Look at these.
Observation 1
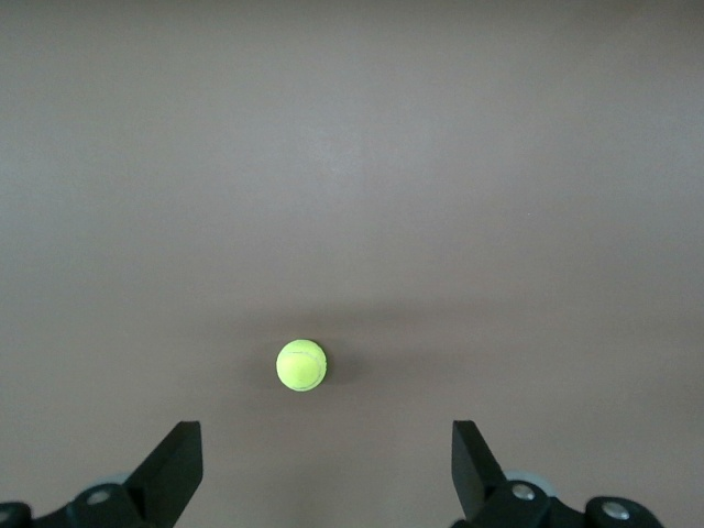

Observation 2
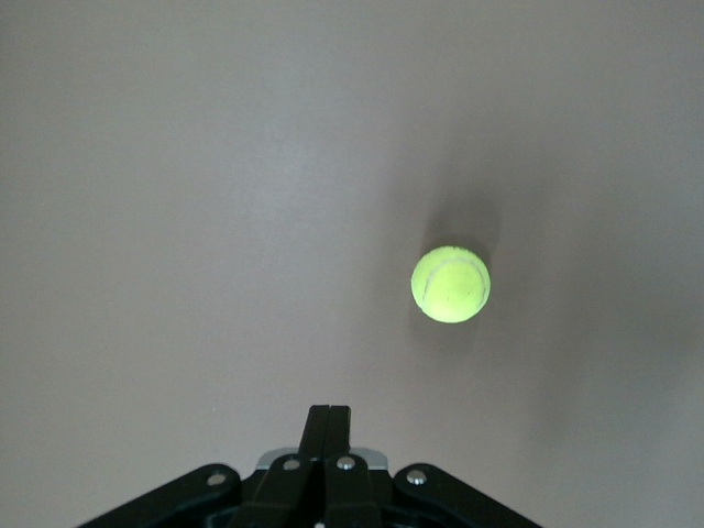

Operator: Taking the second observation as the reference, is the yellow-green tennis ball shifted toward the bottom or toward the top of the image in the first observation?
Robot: toward the bottom
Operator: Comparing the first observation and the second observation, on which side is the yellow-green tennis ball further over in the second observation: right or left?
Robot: right
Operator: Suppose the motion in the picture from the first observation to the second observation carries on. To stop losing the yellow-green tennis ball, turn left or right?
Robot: right
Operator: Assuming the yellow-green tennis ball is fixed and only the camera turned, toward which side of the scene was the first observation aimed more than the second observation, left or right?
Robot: right
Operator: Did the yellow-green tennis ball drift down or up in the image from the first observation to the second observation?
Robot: up
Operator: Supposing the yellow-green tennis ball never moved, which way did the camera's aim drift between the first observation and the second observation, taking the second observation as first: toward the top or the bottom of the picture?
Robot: the top
